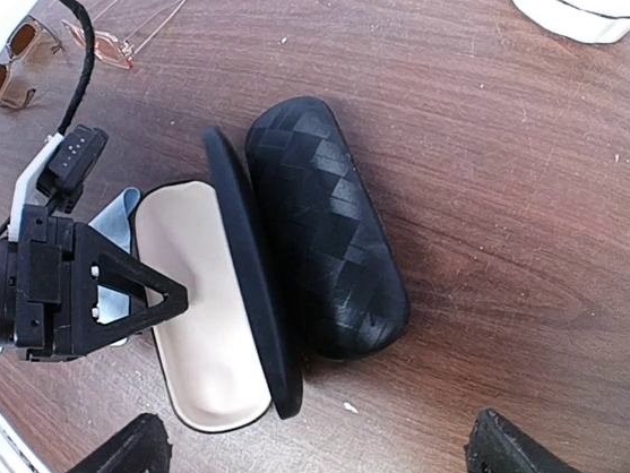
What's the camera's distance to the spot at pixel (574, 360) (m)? around 0.175 metres
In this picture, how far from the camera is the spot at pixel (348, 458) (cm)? around 19.1 centimetres
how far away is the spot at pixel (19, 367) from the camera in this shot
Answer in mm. around 263 millimetres
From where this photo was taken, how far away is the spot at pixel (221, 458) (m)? around 0.206 metres
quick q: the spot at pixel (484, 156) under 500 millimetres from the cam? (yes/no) yes
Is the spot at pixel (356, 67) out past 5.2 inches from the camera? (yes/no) yes
